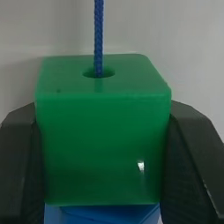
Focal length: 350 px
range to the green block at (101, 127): 8 centimeters
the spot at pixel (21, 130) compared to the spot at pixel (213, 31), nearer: The spot at pixel (21, 130)
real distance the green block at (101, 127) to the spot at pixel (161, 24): 4 centimeters
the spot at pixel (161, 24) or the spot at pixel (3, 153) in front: The spot at pixel (3, 153)
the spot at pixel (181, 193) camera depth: 7 centimeters
